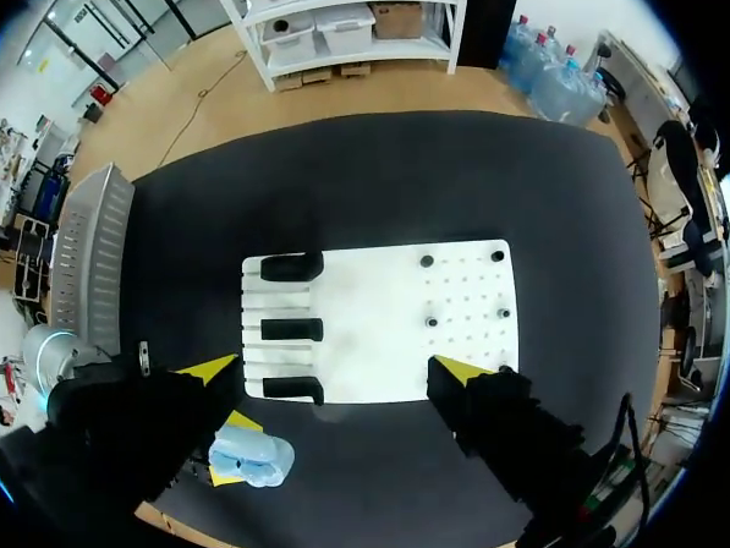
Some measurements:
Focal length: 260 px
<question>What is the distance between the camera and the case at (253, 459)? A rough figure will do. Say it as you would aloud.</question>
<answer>ten centimetres</answer>
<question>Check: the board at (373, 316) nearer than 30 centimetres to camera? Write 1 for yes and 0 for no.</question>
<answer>1</answer>
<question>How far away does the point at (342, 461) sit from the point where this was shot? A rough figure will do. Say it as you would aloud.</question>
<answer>twenty-three centimetres</answer>
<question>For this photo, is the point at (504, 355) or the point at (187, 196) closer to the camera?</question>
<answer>the point at (504, 355)</answer>
